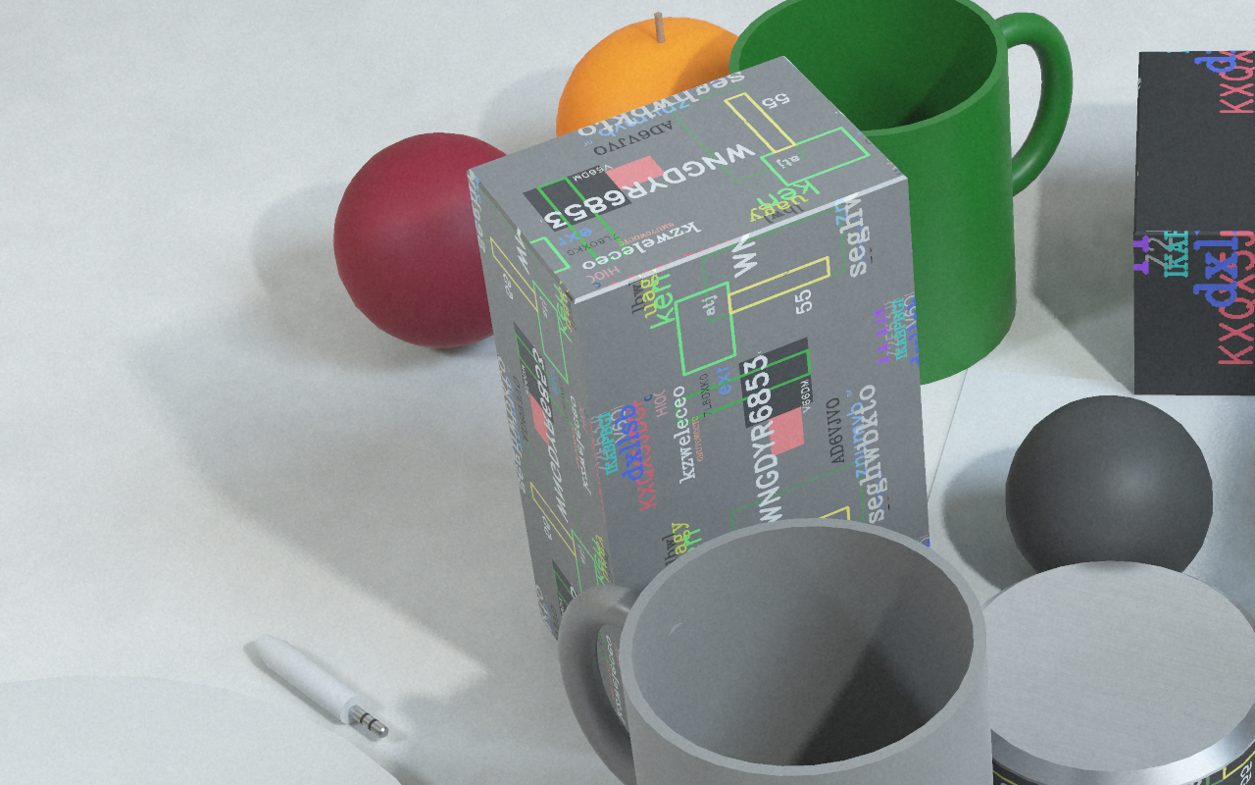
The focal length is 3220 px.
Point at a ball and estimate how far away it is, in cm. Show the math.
Location: (1109, 487)
Edges: (1006, 485), (1211, 483)
Apparent size = √((1211 − 1006)² + (485 − 483)²) = 205 px
Real size ≈ 5.5 cm
Distance = focal length × real size ÷ apparent size = 3220 × 5.5 ÷ 205 = 86.4 cm
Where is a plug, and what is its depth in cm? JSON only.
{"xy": [316, 683], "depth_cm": 89.4}
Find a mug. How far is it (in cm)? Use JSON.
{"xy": [789, 663], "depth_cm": 80.8}
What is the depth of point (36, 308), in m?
1.056
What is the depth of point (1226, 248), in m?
0.923
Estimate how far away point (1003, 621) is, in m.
0.844
